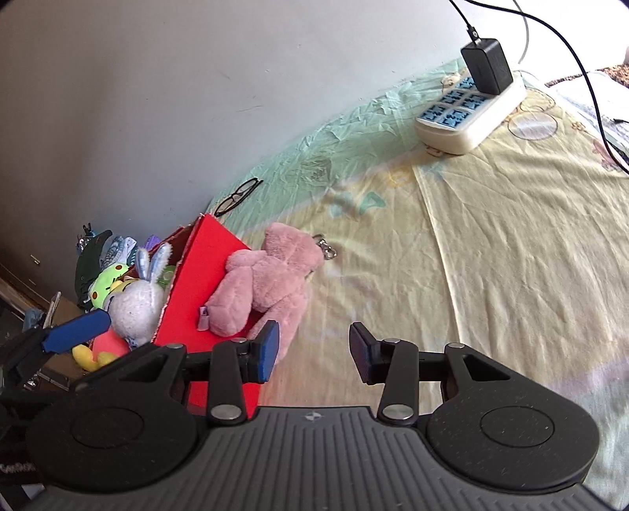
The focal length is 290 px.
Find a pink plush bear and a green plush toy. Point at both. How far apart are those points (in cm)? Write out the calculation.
Pink plush bear: pixel (265, 281), depth ≈ 28.4 cm
Green plush toy: pixel (103, 284), depth ≈ 57.7 cm
Gap in the image plane ≈ 46.9 cm
Depth gap = 57.7 − 28.4 = 29.3 cm
Straight-line distance = √(gap in the image plane² + depth gap²) = √(46.9² + 29.3²) = 55.3 cm
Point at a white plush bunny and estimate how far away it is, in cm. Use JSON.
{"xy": [134, 309], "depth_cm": 25.7}
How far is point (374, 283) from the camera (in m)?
0.279
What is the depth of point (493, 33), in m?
0.366
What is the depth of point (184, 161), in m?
0.691
